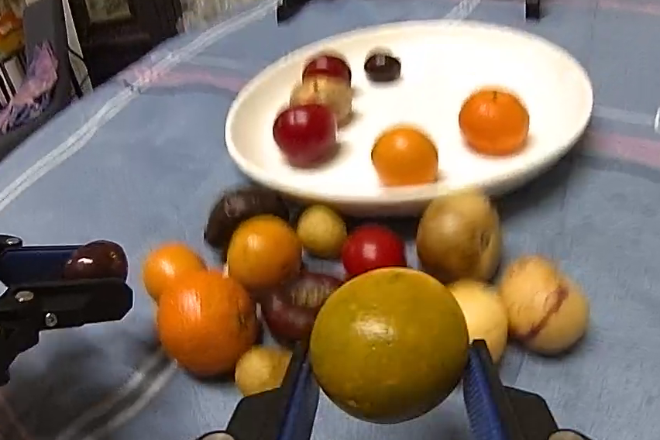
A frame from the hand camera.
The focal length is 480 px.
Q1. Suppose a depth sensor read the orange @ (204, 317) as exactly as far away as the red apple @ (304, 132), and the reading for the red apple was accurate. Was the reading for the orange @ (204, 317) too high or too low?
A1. too high

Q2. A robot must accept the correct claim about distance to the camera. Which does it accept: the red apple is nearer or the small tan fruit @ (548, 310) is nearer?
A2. the small tan fruit is nearer

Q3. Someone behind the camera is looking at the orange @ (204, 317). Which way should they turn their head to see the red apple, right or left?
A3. right

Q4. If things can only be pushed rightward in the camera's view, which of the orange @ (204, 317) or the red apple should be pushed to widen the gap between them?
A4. the red apple

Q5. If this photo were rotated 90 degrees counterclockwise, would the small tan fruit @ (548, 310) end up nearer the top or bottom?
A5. top

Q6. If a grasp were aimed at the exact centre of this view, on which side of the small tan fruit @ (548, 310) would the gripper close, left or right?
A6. left

